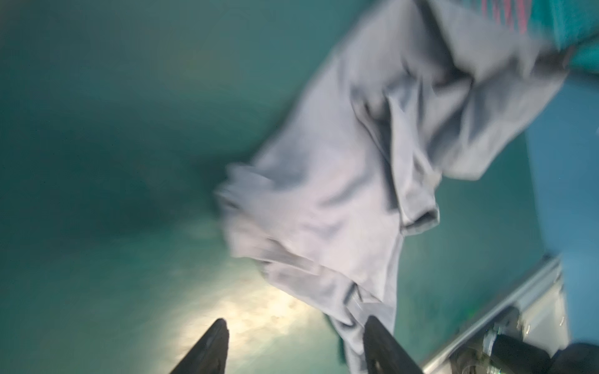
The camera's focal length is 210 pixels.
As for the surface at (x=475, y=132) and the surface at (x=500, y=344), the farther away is the surface at (x=500, y=344).
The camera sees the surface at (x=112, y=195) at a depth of 167 mm.
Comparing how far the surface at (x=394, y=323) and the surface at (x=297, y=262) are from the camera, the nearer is the surface at (x=297, y=262).
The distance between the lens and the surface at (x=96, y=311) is 162 mm.
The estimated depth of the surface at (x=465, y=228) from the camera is 348 mm.
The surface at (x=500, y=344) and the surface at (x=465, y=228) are 173 mm apart.
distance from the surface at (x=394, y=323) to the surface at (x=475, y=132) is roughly 243 mm
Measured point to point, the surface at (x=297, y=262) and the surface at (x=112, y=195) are 171 mm apart.
